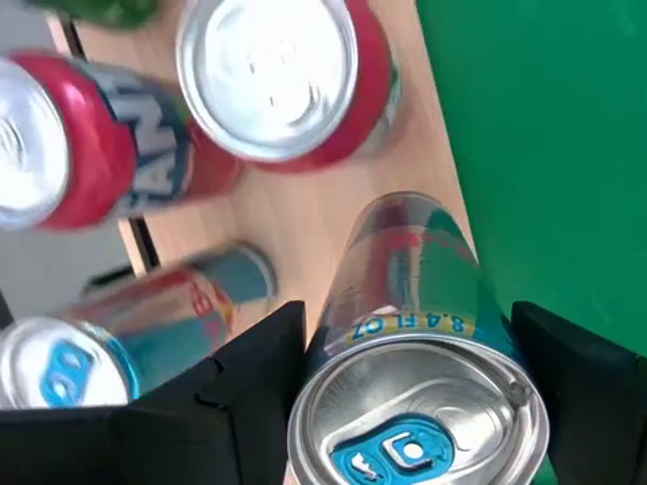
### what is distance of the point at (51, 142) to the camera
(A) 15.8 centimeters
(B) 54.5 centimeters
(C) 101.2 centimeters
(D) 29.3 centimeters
(A) 15.8 centimeters

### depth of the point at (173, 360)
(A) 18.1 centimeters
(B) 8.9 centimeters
(A) 18.1 centimeters

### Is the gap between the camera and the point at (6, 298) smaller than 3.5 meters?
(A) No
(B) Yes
(B) Yes

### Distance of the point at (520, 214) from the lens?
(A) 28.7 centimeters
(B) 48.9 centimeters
(A) 28.7 centimeters

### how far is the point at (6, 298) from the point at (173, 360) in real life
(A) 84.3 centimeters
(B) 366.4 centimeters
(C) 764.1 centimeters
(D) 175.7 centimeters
(D) 175.7 centimeters

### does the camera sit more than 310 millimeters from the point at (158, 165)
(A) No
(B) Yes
(A) No

